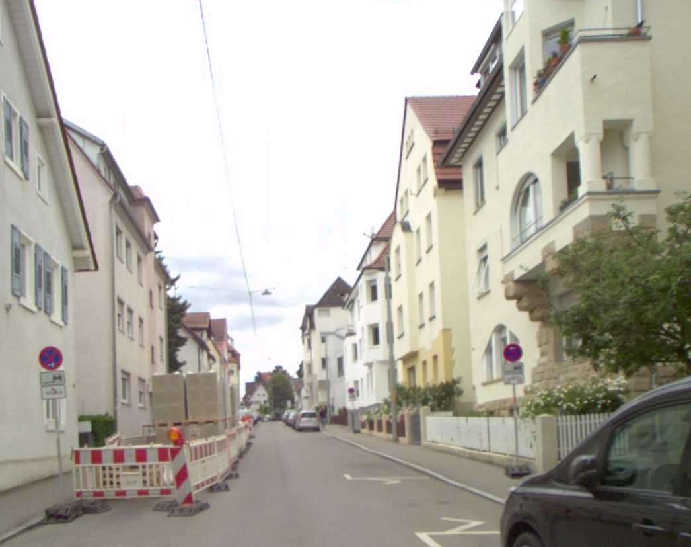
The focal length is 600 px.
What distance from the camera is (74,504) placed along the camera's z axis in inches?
397

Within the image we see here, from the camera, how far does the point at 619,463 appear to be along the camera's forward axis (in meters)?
3.60

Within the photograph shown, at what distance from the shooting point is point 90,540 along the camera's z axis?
305 inches

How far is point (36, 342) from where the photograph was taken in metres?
14.0

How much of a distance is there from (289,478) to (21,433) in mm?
6374

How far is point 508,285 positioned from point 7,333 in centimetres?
1483

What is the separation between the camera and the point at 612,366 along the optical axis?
28.5ft

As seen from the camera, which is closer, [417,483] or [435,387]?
[417,483]

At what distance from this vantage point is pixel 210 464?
37.9ft

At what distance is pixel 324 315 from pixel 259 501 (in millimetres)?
64929

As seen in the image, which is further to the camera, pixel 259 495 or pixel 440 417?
pixel 440 417

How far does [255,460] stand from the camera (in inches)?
783

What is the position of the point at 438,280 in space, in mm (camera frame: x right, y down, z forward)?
(4068, 448, 28775)

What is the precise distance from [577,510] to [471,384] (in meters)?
23.8

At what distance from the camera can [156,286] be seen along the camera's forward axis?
3096 cm

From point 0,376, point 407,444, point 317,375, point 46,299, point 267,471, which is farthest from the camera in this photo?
point 317,375

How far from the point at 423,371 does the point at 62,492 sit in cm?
2146

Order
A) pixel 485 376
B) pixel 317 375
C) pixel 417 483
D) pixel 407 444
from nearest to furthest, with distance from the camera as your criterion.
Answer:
1. pixel 417 483
2. pixel 485 376
3. pixel 407 444
4. pixel 317 375

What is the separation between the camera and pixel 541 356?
58.3ft

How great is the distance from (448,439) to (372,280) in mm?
26181

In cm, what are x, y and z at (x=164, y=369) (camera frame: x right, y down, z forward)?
(-978, 499, 3116)

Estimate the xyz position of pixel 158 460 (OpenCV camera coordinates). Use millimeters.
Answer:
(-3304, 3198, 9862)
